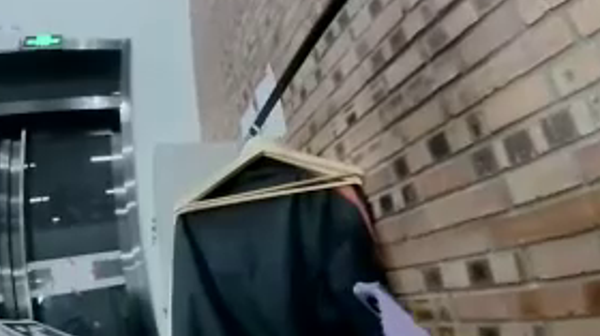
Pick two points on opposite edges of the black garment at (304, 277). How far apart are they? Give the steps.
True size ≈ 46.1 cm
Edge pixels: (175, 300), (380, 264)
Apparent size = √((380 − 175)² + (300 − 264)²) = 208 px
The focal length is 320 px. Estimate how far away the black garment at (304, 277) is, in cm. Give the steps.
Distance from the camera = focal length × true size ÷ apparent size = 320 × 46.1 ÷ 208 = 70.9 cm
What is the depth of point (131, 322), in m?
1.938
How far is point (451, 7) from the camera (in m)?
0.538
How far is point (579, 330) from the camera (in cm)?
40.0
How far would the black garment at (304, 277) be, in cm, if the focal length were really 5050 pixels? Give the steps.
Distance from the camera = focal length × true size ÷ apparent size = 5050 × 46.1 ÷ 208 = 1119.3 cm
